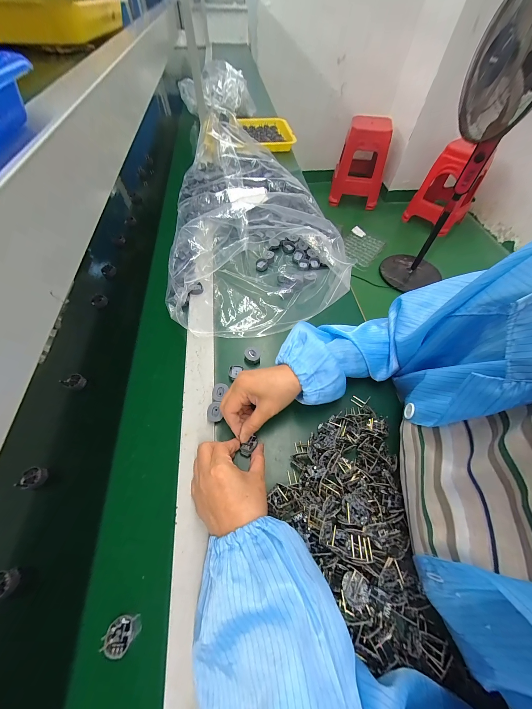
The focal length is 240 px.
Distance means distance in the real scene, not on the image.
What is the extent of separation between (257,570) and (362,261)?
1.760 m

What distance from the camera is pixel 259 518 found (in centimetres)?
24.4

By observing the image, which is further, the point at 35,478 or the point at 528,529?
the point at 35,478

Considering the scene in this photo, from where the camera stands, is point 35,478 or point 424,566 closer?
point 424,566

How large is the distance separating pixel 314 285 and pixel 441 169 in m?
1.957

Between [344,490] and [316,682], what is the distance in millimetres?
153

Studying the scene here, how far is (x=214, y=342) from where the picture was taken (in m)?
0.434

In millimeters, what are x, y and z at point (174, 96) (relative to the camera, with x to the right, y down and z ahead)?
(-749, -2110, 1984)

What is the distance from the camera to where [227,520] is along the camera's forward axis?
0.809 ft

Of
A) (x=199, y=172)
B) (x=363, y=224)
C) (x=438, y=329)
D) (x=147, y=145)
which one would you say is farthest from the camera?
(x=363, y=224)

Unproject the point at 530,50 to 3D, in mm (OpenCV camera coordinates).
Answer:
(854, -979, 783)

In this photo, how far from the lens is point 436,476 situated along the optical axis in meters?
0.249

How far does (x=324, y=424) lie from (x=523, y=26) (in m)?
1.497

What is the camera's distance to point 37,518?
0.402m

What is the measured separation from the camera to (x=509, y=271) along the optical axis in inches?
8.71

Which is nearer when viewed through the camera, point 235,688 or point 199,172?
point 235,688

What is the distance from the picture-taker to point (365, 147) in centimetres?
181.3

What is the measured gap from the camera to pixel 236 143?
638 mm

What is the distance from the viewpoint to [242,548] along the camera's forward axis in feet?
0.740

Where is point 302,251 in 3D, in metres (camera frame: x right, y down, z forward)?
(0.085, -0.240, 0.567)

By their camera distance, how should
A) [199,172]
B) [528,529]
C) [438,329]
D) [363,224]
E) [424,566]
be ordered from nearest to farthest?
1. [528,529]
2. [424,566]
3. [438,329]
4. [199,172]
5. [363,224]

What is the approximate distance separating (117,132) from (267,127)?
1.953ft

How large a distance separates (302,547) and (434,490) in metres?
0.143
